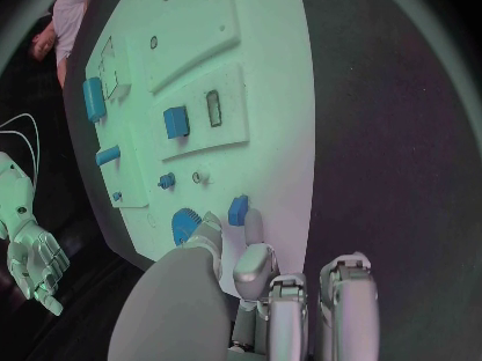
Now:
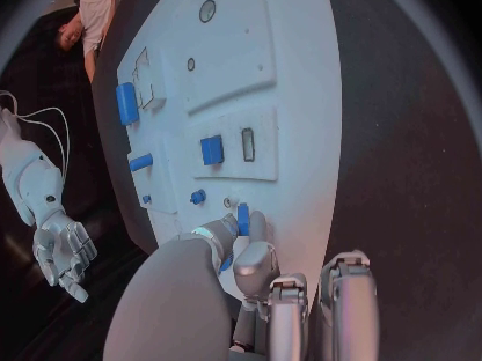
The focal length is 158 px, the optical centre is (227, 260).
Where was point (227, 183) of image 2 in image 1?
[196, 158]
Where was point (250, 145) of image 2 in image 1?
[217, 108]
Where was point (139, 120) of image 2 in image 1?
[106, 114]
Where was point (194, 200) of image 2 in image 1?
[162, 184]
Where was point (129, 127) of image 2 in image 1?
[97, 124]
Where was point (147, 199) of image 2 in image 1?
[118, 196]
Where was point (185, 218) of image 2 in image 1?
[158, 209]
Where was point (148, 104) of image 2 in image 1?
[113, 93]
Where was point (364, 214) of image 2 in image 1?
[349, 164]
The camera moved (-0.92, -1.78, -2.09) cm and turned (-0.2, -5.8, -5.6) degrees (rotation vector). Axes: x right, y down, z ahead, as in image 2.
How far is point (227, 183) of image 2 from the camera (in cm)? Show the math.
Match in image 1: (196, 158)
Lens distortion: too large to triangulate
Depth ≈ 17.5 cm
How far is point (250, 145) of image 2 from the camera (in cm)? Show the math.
Match in image 1: (217, 108)
Lens distortion: too large to triangulate
Depth ≈ 12.9 cm
